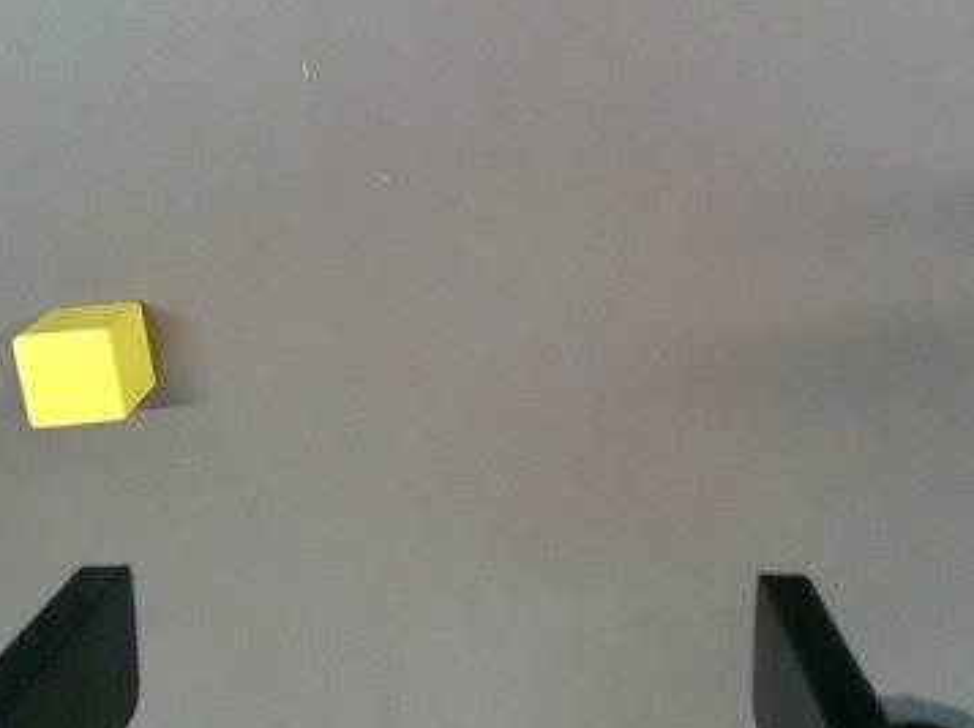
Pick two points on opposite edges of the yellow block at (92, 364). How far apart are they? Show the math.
Physical size: about 6.6 cm
Opposite edges: (16, 373), (152, 358)
Apparent size = sqrt((152 - 16)^2 + (373 - 358)^2) = 137 px
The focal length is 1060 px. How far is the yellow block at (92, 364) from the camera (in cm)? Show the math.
Distance = focal length * physical size / apparent size = 1060 * 6.6 / 137 = 51.1 cm
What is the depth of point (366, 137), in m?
0.548
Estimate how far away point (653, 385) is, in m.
0.575
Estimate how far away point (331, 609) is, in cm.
60.3
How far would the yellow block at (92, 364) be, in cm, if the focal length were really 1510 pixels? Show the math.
Distance = focal length * physical size / apparent size = 1510 * 6.6 / 137 = 72.7 cm
